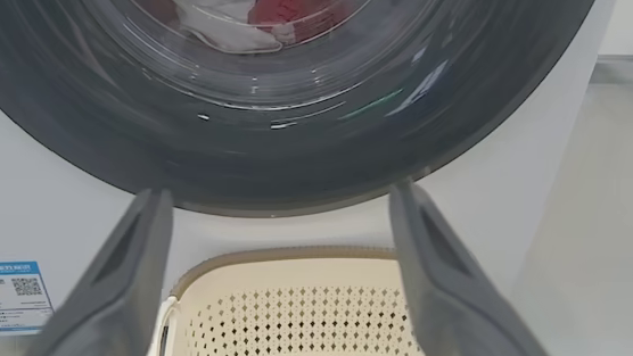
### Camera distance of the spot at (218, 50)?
17.6 inches or so.

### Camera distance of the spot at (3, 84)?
15.5 inches or so.

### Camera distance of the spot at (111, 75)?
16.8 inches or so.

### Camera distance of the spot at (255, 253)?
22.0 inches or so.

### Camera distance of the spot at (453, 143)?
17.5 inches or so.

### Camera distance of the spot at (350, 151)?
17.9 inches or so.

